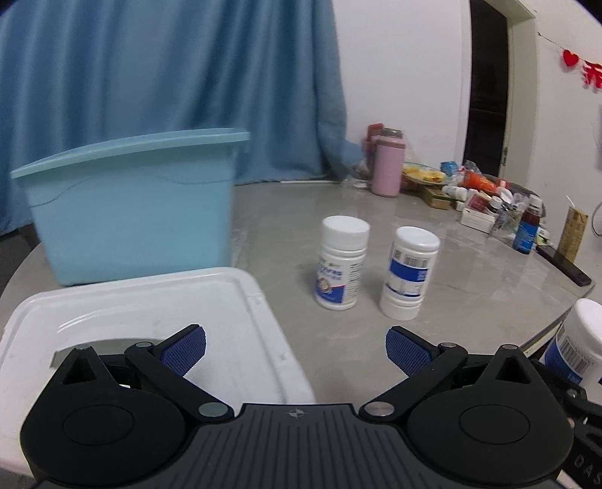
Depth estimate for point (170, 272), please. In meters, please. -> 0.335
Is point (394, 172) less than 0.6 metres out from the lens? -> No
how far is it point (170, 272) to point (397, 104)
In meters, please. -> 1.015
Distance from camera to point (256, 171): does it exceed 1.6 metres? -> No
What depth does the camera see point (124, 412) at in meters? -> 0.051
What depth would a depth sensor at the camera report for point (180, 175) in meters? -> 0.278
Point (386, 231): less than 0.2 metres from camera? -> No
